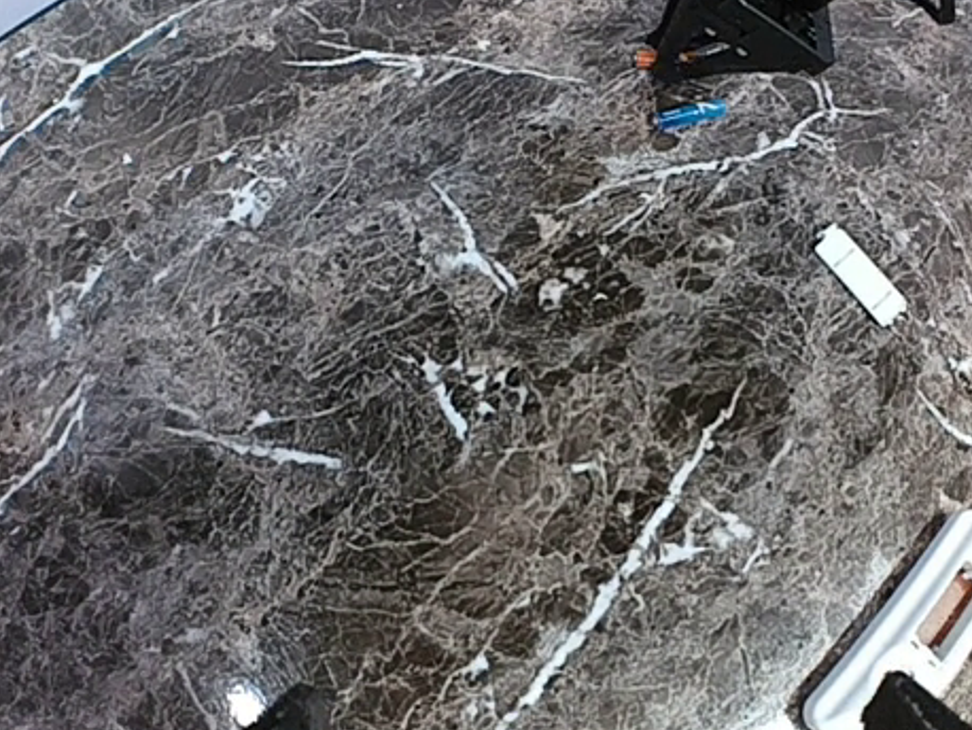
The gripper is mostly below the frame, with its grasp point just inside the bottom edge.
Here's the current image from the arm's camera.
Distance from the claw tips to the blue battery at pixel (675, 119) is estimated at 0.34 m.
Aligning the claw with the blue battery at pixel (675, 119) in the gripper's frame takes 0.05 m to the right and 0.04 m up.
